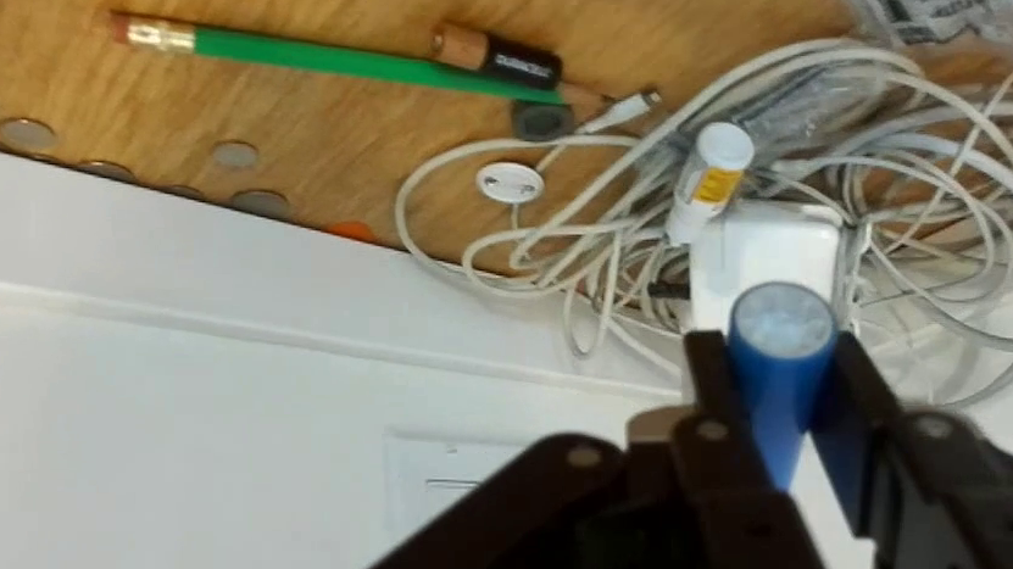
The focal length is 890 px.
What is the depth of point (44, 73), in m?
0.319
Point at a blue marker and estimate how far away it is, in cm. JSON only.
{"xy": [784, 322], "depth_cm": 15.5}
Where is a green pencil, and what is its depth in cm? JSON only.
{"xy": [150, 33], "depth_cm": 29.9}
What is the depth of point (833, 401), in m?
0.153
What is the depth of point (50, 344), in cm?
34.4
